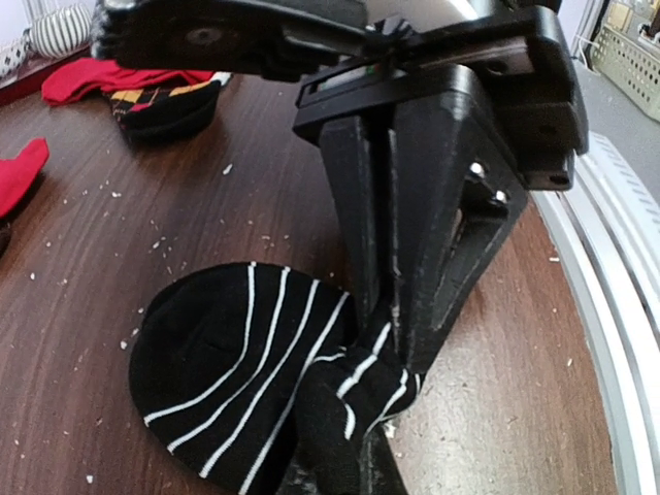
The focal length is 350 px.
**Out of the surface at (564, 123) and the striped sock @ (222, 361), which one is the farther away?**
striped sock @ (222, 361)

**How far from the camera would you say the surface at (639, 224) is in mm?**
180

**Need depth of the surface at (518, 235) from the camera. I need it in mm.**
166

